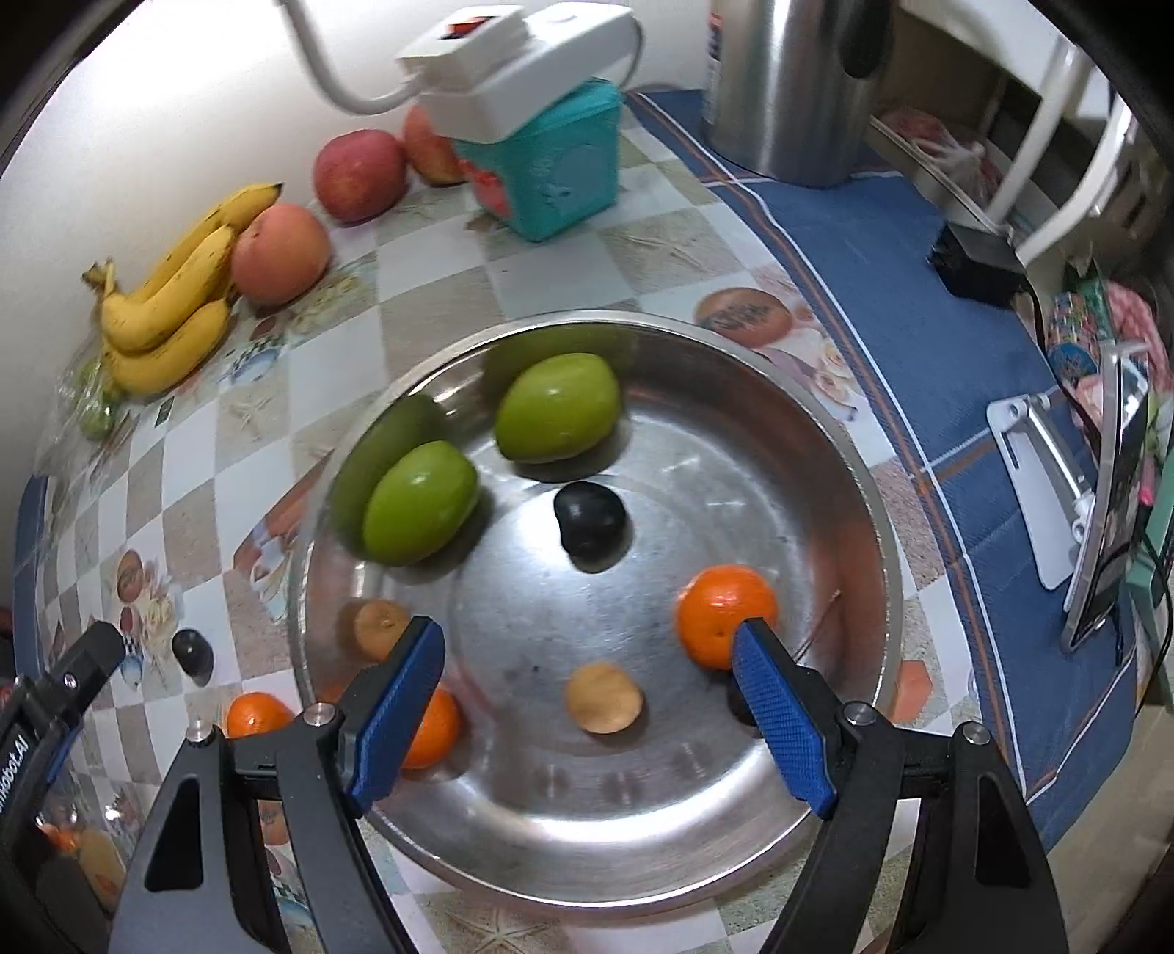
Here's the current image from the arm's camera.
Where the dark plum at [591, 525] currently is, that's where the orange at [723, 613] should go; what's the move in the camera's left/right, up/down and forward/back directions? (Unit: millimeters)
42 millimeters left / 28 millimeters up / 22 millimeters forward
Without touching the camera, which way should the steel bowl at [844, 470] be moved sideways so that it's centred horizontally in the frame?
left
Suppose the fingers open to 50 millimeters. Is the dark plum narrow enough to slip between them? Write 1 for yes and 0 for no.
1
